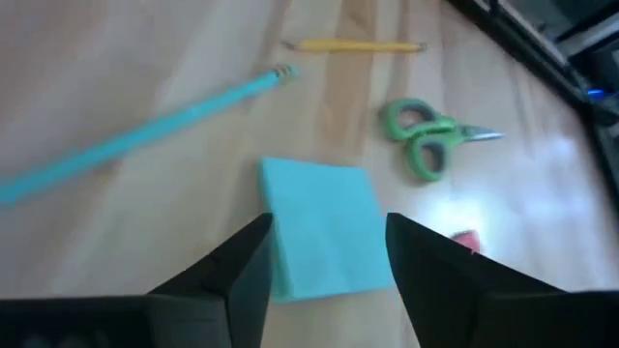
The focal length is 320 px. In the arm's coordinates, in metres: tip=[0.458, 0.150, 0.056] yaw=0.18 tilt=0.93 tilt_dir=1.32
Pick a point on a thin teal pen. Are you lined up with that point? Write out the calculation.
Thin teal pen: at (17, 188)
Going straight down, the gripper lands at: (264, 257)
Offset right in the image ~ -0.104 m
Offset up in the image ~ 0.016 m
Image right, in the arm's axes = (cos(yaw), sin(yaw)) = (cos(0.18), sin(0.18)) = (0.984, 0.179)
Image up, in the arm's axes = (-sin(yaw), cos(yaw)) = (-0.179, 0.984)
Move = offset right * image right + offset up * image up = -0.104 * (0.984, 0.179) + 0.016 * (-0.179, 0.984) = (-0.105, -0.003) m
Goal = tip + move = (0.458, 0.150) + (-0.105, -0.003) = (0.353, 0.147) m
Distance to move = sqrt((-0.105)**2 + (-0.003)**2) = 0.105 m
Lined up (within 0.02 m)? 0.105 >= 0.02, so no
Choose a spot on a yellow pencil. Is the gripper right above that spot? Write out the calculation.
Yellow pencil: at (327, 44)
Going straight down, the gripper lands at: (264, 257)
Offset right in the image ~ 0.043 m
Offset up in the image ~ 0.173 m
Image right, in the arm's axes = (cos(yaw), sin(yaw)) = (cos(0.18), sin(0.18)) = (0.984, 0.179)
Image up, in the arm's axes = (-sin(yaw), cos(yaw)) = (-0.179, 0.984)
Move = offset right * image right + offset up * image up = 0.043 * (0.984, 0.179) + 0.173 * (-0.179, 0.984) = (0.011, 0.178) m
Goal = tip + move = (0.458, 0.150) + (0.011, 0.178) = (0.469, 0.328) m
Distance to move = sqrt(0.011**2 + 0.178**2) = 0.178 m
Lined up (within 0.02 m)? 0.178 >= 0.02, so no
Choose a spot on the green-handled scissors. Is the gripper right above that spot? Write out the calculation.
Green-handled scissors: at (437, 134)
Going straight down, the gripper lands at: (264, 257)
Offset right in the image ~ 0.151 m
Offset up in the image ~ 0.119 m
Image right, in the arm's axes = (cos(yaw), sin(yaw)) = (cos(0.18), sin(0.18)) = (0.984, 0.179)
Image up, in the arm's axes = (-sin(yaw), cos(yaw)) = (-0.179, 0.984)
Move = offset right * image right + offset up * image up = 0.151 * (0.984, 0.179) + 0.119 * (-0.179, 0.984) = (0.127, 0.144) m
Goal = tip + move = (0.458, 0.150) + (0.127, 0.144) = (0.585, 0.294) m
Distance to move = sqrt(0.127**2 + 0.144**2) = 0.192 m
Lined up (within 0.02 m)? 0.192 >= 0.02, so no
